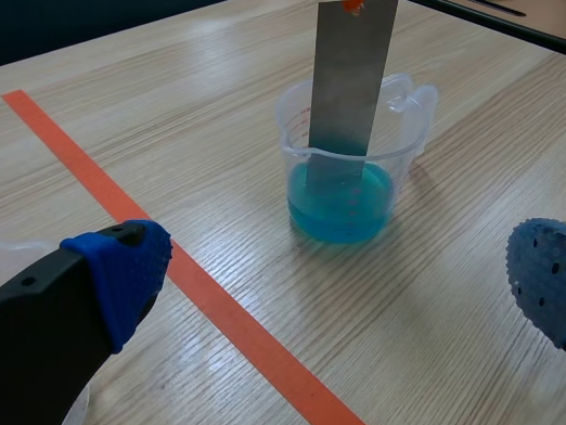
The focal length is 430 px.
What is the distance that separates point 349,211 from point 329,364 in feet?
0.31

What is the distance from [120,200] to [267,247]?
121mm

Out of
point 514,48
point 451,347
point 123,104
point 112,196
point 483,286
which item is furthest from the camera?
point 514,48

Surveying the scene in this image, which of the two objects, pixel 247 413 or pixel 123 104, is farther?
pixel 123 104

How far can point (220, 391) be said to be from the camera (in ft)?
0.74

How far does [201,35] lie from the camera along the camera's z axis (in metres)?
0.54

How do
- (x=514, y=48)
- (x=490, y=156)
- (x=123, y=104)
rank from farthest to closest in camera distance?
(x=514, y=48) → (x=123, y=104) → (x=490, y=156)

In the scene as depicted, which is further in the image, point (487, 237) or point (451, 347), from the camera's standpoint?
point (487, 237)

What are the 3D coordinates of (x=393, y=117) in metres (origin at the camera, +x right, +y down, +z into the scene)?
(0.077, -0.066, 0.294)

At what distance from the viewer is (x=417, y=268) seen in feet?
0.93

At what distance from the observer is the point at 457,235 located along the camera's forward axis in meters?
0.30

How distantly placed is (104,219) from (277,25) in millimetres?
373

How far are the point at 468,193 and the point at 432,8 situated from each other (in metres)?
0.45

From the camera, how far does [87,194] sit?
33.4cm

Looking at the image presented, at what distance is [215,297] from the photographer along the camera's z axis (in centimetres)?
26.7

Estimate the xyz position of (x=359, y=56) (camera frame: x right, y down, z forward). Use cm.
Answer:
(3.9, -7.9, 21.4)

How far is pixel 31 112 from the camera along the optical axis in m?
0.41

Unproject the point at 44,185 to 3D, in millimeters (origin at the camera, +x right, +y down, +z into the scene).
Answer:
(-185, -21, 341)

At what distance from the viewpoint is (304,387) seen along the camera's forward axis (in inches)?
8.91

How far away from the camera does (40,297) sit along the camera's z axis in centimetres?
7.3

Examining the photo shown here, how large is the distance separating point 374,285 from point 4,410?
0.756 feet

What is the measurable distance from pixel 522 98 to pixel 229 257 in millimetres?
364
